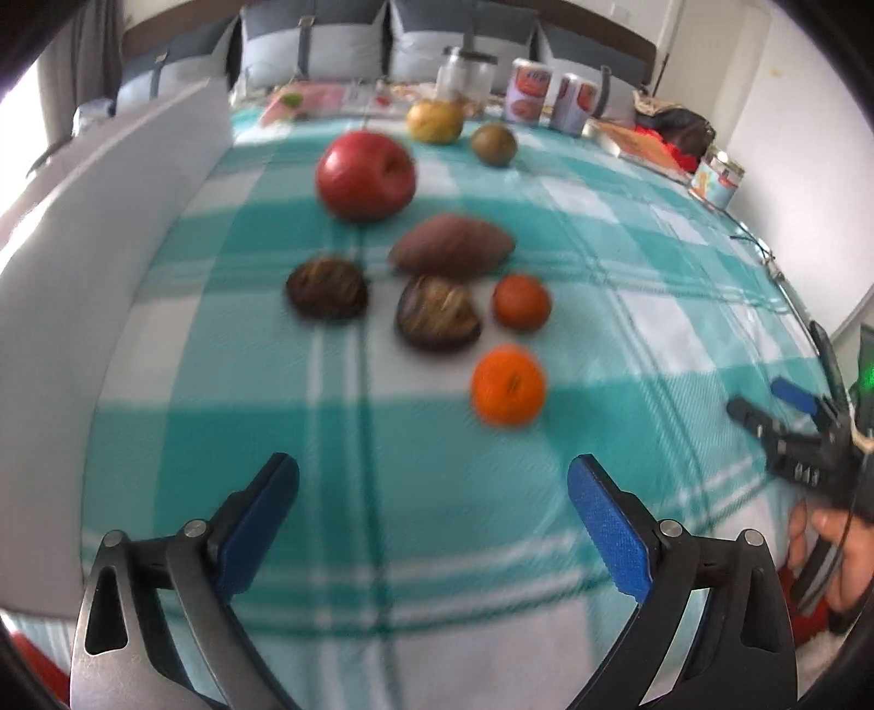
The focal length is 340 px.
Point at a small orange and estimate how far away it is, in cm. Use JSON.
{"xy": [508, 385], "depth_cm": 13.2}
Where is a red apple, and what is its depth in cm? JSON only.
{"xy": [365, 173], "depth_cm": 17.9}
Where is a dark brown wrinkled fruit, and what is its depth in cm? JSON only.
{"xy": [329, 287], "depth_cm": 15.5}
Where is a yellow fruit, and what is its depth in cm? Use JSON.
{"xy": [432, 122], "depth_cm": 29.7}
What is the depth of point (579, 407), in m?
0.15
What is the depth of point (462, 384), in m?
0.16
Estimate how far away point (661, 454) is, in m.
0.14
